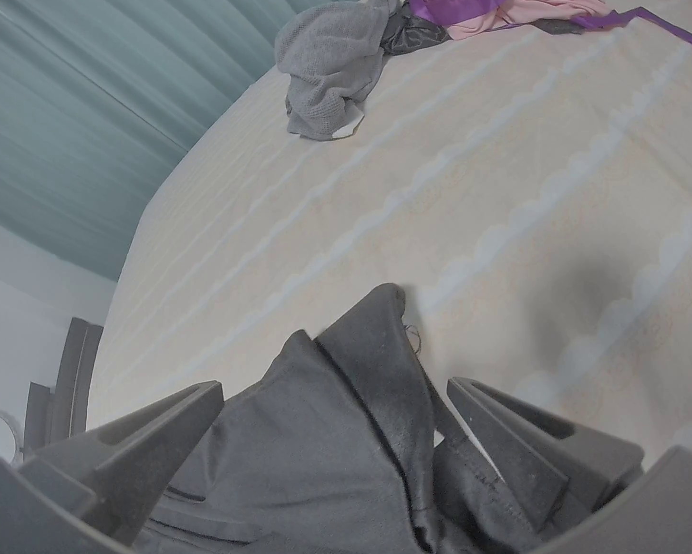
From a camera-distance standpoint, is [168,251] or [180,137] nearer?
[168,251]

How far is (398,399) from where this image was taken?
118 millimetres

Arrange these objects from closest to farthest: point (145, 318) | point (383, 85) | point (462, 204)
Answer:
1. point (462, 204)
2. point (383, 85)
3. point (145, 318)

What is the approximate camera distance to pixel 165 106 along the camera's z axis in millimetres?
949

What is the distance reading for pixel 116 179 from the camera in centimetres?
115.5

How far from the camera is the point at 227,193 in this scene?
38.3 cm

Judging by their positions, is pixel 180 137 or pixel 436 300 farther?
pixel 180 137

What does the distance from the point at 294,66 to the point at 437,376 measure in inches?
13.52

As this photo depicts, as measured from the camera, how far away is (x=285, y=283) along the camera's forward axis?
0.216 meters

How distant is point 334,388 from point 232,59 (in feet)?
4.854

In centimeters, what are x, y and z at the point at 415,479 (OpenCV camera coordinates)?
(3.4, 9.5, 9.6)

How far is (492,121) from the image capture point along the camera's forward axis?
0.528 feet

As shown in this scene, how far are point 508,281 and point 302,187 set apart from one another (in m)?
0.220

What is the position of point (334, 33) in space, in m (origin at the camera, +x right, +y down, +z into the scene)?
(-0.010, -0.314, 0.233)

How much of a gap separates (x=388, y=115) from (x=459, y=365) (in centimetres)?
24.5

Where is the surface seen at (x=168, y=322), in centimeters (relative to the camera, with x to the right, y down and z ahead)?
(-27.8, 7.5, 33.1)

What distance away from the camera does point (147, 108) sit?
2.991 ft

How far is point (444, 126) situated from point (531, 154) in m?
0.081

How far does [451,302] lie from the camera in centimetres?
13.7

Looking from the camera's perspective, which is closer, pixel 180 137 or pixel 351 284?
pixel 351 284

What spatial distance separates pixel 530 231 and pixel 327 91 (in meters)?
0.241

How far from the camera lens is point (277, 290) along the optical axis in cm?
21.9

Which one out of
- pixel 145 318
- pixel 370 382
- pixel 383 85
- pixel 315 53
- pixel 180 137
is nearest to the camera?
pixel 370 382
